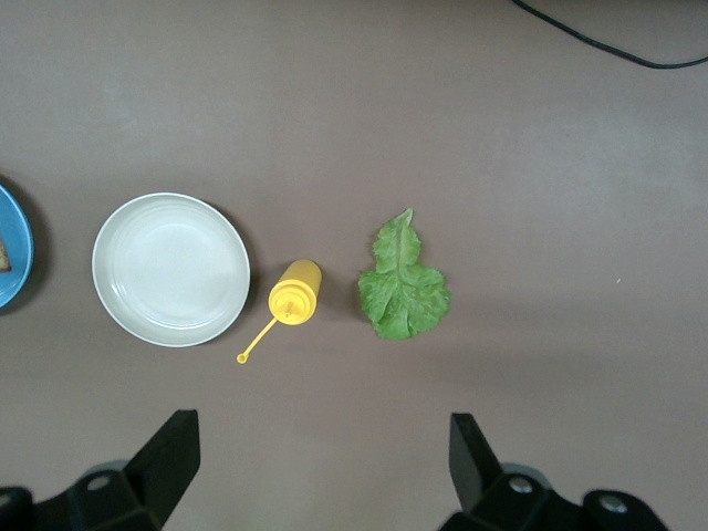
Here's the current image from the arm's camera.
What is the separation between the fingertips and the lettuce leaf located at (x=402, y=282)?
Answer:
Estimated at 39.9 centimeters.
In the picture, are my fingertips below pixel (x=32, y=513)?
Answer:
No.
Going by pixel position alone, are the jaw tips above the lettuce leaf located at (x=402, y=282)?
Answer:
No.
